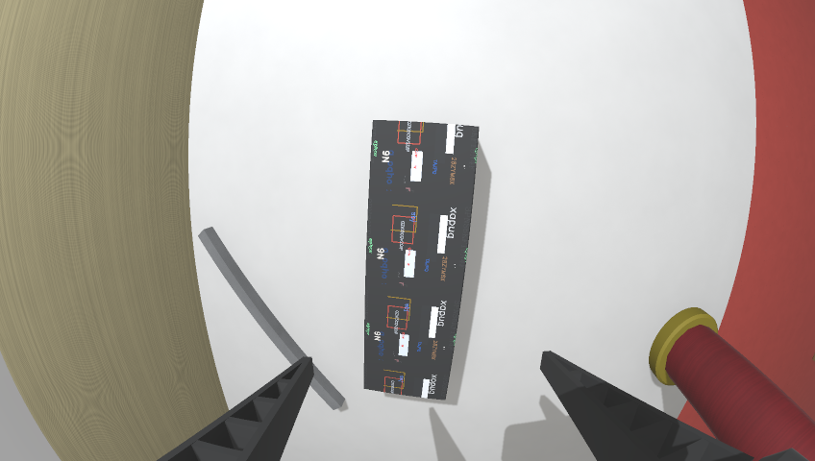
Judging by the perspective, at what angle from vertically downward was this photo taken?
Around 15°.
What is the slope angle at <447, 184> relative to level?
Around 0°.
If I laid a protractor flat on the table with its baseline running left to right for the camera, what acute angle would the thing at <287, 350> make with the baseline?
Around 54°.
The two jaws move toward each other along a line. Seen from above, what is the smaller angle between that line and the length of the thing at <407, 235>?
Around 86°.
